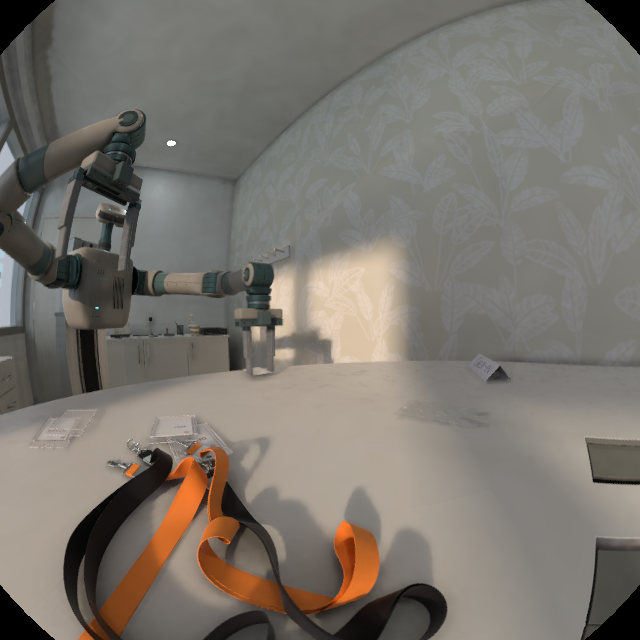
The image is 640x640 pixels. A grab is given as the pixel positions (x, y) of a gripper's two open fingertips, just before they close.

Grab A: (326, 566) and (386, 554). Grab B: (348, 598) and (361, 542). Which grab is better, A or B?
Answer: A

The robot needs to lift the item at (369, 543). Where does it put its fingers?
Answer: [[316, 568], [394, 565]]

